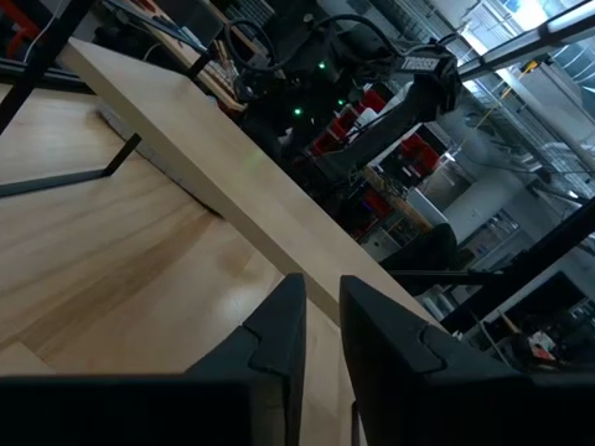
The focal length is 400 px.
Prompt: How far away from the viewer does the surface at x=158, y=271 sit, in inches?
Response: 15.9 inches

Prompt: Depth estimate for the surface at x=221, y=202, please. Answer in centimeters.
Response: 26.1 centimeters

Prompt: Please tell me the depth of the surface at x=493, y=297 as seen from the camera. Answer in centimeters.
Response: 74.1 centimeters

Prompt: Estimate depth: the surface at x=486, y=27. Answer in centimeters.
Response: 315.6 centimeters

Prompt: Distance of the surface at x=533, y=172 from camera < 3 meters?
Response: no

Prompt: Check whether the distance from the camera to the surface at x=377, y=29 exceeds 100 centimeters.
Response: no

